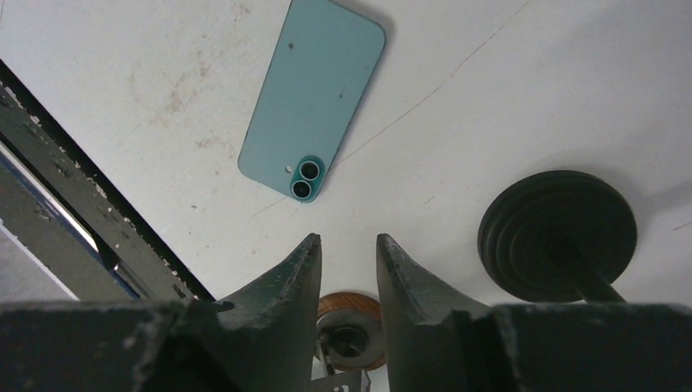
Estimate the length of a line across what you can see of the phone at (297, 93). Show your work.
True size ≈ 7.1 cm
Edge pixels: (265, 78), (352, 118)
Size in pixels = √((352 − 265)² + (118 − 78)²) = 96 px
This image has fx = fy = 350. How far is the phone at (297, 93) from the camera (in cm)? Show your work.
Distance from the camera = focal length × true size ÷ size in pixels = 350 × 7.1 ÷ 96 = 25.9 cm
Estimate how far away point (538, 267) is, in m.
0.274
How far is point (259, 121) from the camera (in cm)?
27.3
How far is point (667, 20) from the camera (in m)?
0.221
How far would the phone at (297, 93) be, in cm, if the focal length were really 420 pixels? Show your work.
Distance from the camera = focal length × true size ÷ size in pixels = 420 × 7.1 ÷ 96 = 31.1 cm
